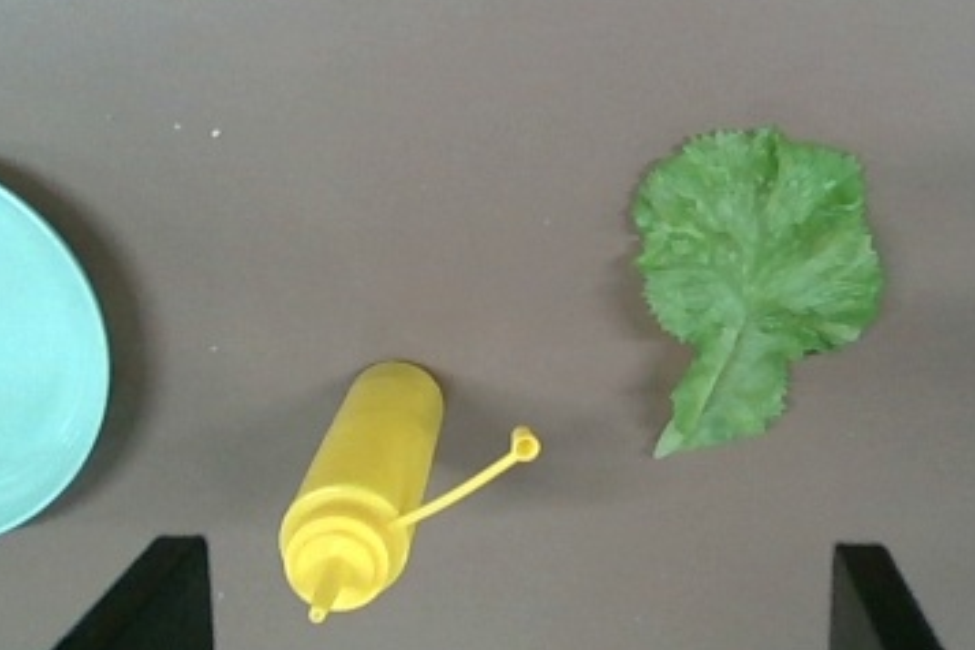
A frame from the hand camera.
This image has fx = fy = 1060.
If a crop box centered on the leaf were slid until it was centered on the yellow squeeze bottle at (x=356, y=512), would it slide left or right?
left
Listing the leaf and the yellow squeeze bottle at (x=356, y=512) by position from left to right, someone accidentally reversed the order. Which ended up last, the yellow squeeze bottle at (x=356, y=512) or the leaf?
the yellow squeeze bottle
In a coordinate system for this image where y increases upward, would the yellow squeeze bottle at (x=356, y=512) get a higher y value than the leaf?
no
